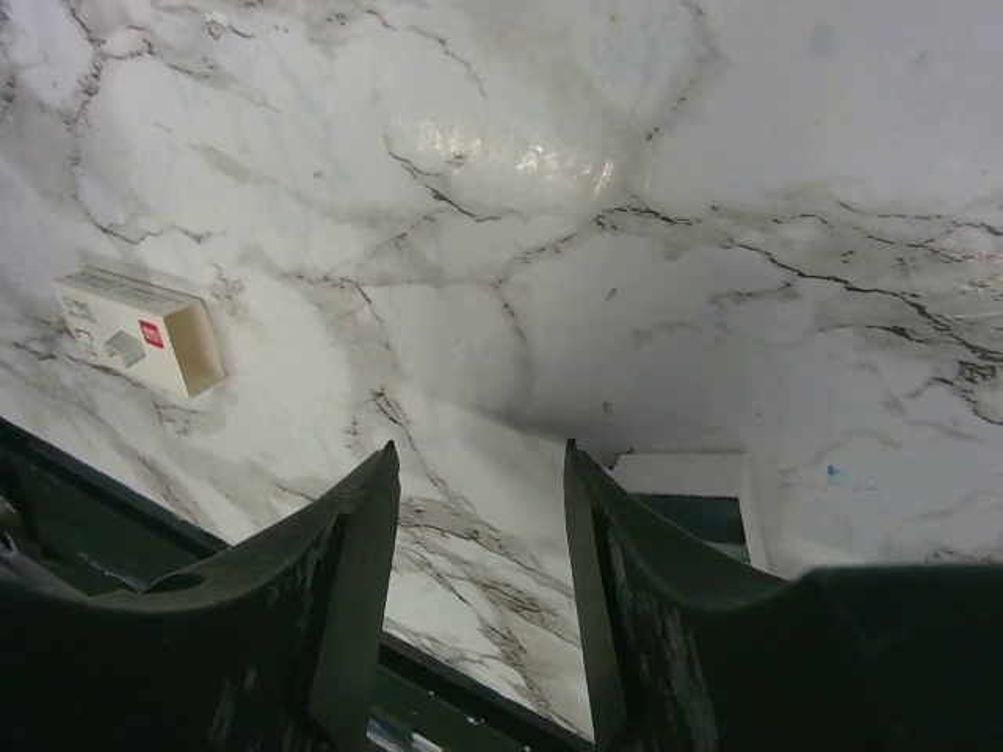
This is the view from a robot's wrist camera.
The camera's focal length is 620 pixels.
how long the small white staple box is?
=> ~5.6 centimeters.
In this picture, how far from the camera is the small white staple box?
=> ~19.0 centimeters.
